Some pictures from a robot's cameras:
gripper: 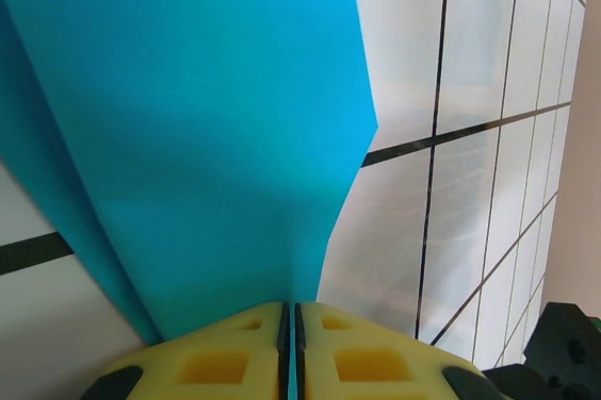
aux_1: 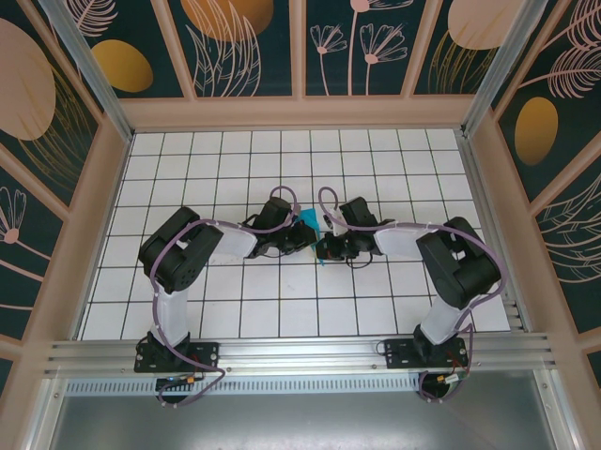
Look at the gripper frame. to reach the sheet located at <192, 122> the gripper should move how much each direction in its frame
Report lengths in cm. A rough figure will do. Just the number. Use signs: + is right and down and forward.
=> (-2, -5, 0)
